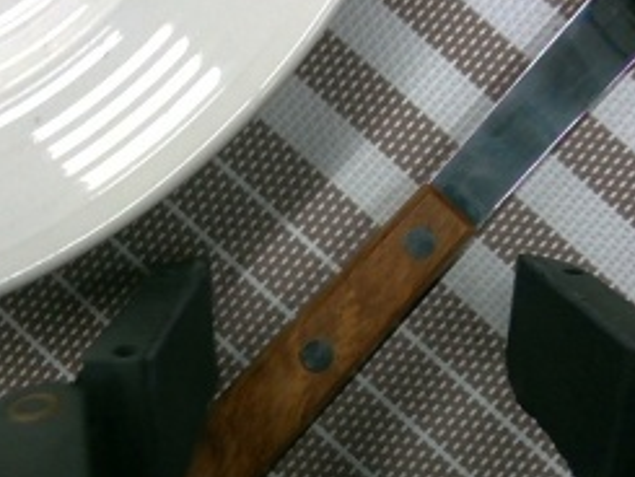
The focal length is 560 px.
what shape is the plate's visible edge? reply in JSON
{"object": "plate", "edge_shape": "curved"}
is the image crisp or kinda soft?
It's a bit soft and low-res, with the gripper fingers especially blurry.
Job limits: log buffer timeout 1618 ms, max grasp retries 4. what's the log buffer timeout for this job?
1618 ms
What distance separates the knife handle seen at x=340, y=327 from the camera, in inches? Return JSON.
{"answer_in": 3.6}
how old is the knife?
Can't tell from a photo.
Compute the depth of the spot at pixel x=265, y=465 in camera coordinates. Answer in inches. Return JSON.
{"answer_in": 3.5}
